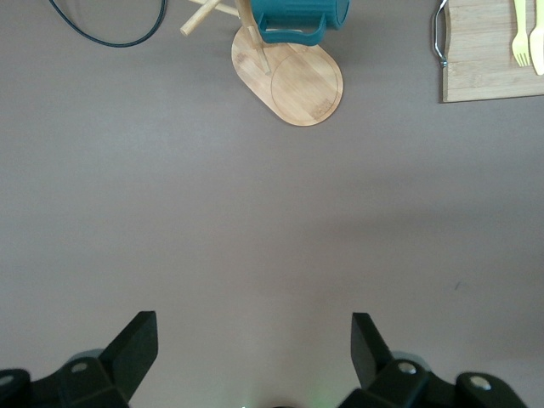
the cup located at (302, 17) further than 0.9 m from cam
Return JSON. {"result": false}
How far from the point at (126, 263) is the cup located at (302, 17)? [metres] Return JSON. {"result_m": 0.541}
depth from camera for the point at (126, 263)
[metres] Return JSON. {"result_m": 0.652}
